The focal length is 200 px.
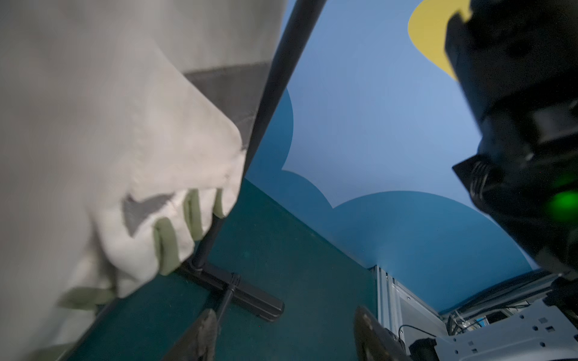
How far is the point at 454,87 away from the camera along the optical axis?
0.448 meters

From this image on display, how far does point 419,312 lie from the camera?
2.213 ft

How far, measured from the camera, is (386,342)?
0.067m

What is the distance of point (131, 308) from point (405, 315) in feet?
2.348

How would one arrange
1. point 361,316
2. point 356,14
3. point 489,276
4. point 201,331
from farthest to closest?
point 489,276 > point 356,14 > point 361,316 > point 201,331

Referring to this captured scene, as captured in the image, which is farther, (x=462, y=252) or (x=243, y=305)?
(x=462, y=252)

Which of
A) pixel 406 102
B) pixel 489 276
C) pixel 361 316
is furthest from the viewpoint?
pixel 489 276

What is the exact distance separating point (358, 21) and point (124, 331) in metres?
0.698

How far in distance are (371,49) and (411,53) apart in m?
0.084

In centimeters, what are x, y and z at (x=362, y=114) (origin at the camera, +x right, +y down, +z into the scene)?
(20.1, -20.1, 53.0)

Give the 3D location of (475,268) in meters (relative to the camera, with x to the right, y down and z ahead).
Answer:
(0.598, 0.212, 0.634)

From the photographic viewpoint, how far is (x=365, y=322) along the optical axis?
0.083 meters

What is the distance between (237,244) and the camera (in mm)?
493

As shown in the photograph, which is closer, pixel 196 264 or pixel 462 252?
pixel 196 264

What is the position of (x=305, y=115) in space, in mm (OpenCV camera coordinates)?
(57, -215, 579)

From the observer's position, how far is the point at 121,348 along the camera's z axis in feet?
0.943

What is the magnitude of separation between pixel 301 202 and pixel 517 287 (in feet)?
2.304

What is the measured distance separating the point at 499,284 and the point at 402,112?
0.609 meters

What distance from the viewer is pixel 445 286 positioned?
2.283ft

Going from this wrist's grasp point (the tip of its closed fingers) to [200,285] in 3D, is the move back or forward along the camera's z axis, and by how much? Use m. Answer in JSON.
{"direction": "forward", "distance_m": 0.291}

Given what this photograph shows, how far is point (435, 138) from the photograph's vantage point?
504 millimetres

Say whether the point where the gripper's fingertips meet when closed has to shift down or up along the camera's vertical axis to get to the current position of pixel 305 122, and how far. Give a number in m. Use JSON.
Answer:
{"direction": "up", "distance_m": 0.250}

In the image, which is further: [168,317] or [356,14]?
[356,14]

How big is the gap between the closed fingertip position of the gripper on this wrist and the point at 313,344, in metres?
0.417

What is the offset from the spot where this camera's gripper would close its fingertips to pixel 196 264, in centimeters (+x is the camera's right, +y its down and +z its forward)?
(-16.1, 6.5, 27.3)

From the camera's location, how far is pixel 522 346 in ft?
0.998

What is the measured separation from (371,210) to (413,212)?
0.387ft
